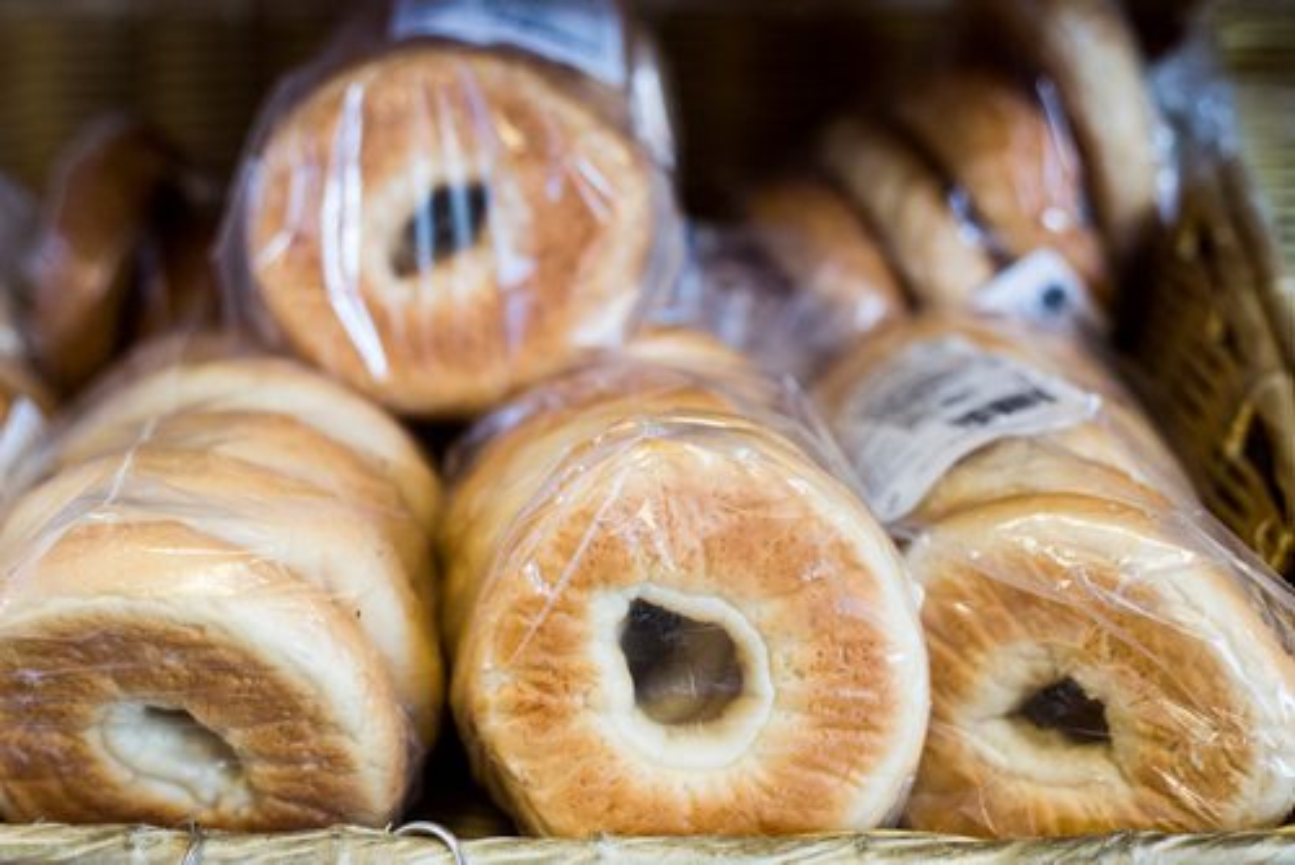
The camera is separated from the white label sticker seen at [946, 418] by 23.1 in.
